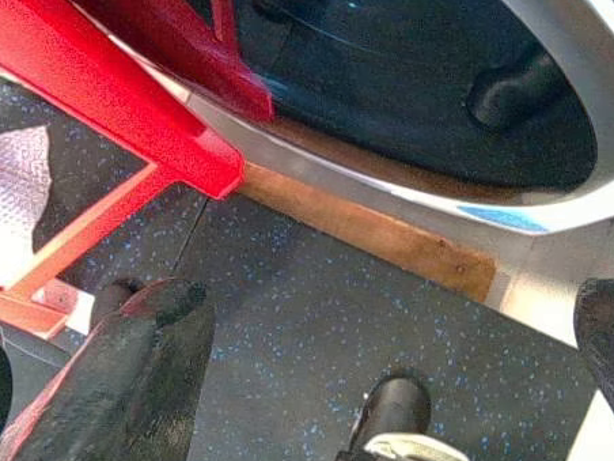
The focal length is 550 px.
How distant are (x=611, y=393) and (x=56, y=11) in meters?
0.39

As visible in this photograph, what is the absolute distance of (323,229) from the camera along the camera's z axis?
71.6 centimetres

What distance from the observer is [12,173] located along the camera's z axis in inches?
28.76

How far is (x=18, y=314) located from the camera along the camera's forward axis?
0.60m

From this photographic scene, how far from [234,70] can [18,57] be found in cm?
23.9

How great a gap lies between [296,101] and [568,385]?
0.43m

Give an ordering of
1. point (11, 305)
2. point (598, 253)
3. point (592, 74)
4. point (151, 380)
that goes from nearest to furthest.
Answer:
1. point (151, 380)
2. point (592, 74)
3. point (11, 305)
4. point (598, 253)

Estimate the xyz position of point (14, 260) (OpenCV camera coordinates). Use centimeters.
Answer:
(-38.5, 3.9, 71.8)

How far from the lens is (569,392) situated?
59.9 cm

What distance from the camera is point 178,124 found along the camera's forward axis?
540 millimetres

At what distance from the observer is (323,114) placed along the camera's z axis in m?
0.59

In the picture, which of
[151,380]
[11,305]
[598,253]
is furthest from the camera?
[598,253]

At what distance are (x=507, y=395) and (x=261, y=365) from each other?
0.918ft

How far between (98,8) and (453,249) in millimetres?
481

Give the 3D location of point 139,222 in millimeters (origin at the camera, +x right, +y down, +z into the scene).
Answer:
(-211, -10, 692)

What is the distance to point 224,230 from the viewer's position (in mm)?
675

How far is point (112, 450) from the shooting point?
2.36 inches

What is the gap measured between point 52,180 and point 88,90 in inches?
13.51

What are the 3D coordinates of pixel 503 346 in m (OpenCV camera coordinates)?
(0.220, 0.129, 0.614)

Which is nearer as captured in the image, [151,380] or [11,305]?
[151,380]

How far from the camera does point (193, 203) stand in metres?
0.69

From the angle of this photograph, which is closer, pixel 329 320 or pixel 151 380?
pixel 151 380

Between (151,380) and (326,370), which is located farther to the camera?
(326,370)
